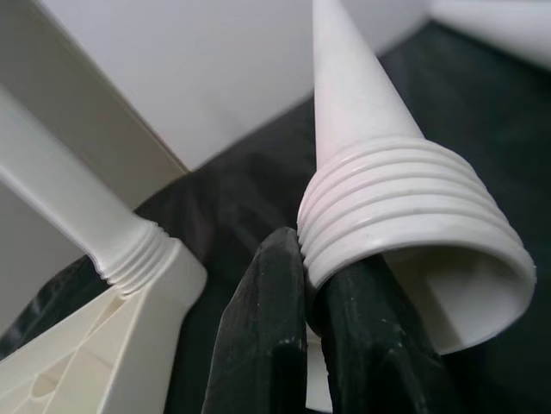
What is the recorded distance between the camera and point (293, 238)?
0.254 feet

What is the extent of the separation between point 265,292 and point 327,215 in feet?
0.07

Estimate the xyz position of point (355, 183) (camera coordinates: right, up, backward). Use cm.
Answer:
(1.6, 0.4, -7.1)

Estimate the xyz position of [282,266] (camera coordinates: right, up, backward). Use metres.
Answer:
(0.001, -0.013, -0.068)

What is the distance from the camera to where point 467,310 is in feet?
0.26

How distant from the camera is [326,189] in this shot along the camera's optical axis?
78mm

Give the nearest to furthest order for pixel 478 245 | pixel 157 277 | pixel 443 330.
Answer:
pixel 478 245, pixel 443 330, pixel 157 277

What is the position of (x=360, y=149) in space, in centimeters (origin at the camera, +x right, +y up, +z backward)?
(1.9, 1.2, -7.8)

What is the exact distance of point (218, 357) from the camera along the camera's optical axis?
62 millimetres

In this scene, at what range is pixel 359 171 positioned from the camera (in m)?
0.07

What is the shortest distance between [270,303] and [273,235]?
0.02m

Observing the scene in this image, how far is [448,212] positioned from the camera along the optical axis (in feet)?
0.20

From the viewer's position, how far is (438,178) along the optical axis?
68 millimetres

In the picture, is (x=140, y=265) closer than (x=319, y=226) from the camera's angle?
No

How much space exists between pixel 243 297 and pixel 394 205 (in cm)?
3.3

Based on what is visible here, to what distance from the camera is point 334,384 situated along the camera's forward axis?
0.207ft

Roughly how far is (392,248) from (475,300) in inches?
1.31

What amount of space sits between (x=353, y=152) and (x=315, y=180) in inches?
0.43

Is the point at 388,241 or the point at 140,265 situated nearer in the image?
the point at 388,241

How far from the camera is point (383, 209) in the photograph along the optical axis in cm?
6.4

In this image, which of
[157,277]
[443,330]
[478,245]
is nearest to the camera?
[478,245]

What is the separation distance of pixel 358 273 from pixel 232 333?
0.03 m
